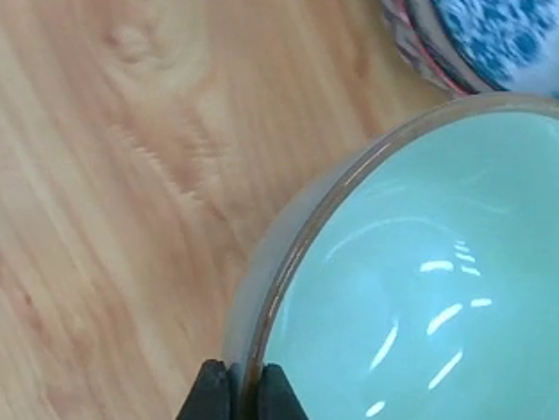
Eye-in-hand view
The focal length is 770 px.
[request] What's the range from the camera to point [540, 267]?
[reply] 188 mm.
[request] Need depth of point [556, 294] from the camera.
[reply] 190 mm.
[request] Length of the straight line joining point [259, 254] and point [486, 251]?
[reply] 69 mm.
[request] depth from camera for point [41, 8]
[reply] 299 mm.
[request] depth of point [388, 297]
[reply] 183 mm.
